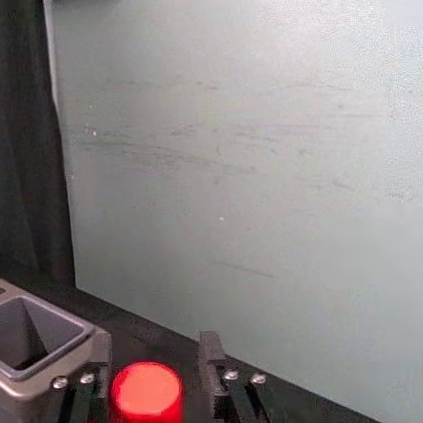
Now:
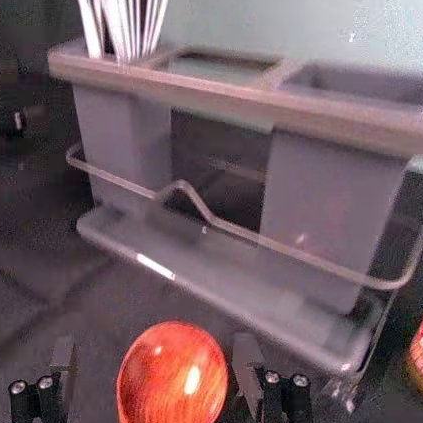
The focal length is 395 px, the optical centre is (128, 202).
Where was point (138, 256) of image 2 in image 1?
out of view
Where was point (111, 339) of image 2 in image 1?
out of view
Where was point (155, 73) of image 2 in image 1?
out of view
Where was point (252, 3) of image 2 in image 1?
[144, 185]
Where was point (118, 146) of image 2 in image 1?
out of view
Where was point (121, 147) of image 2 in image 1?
out of view
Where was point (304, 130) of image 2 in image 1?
out of view
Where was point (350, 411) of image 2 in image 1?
out of view
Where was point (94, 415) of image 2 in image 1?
out of view
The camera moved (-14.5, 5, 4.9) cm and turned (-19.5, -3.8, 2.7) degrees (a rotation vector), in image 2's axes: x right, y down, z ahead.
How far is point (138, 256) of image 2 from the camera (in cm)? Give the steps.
Match in image 1: out of view, so can't triangulate
Depth by eye ≈ 31.1 cm
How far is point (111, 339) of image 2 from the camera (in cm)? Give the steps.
Match in image 1: out of view, so can't triangulate
Depth by eye ≈ 27.6 cm
